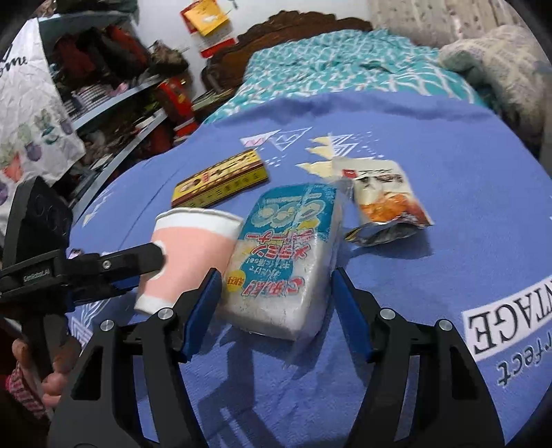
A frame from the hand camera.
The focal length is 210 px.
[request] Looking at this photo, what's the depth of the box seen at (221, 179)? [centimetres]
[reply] The depth is 23.0 centimetres.
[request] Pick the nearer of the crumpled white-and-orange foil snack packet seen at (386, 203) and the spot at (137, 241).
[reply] The crumpled white-and-orange foil snack packet seen at (386, 203), by the look of it.
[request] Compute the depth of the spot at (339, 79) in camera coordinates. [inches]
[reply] The spot at (339, 79) sits about 24.2 inches away.
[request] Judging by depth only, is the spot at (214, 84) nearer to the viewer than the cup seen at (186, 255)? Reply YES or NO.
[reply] NO
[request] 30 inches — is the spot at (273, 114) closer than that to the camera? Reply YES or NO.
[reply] YES
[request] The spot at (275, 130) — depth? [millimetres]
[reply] Roughly 377 millimetres from the viewpoint.
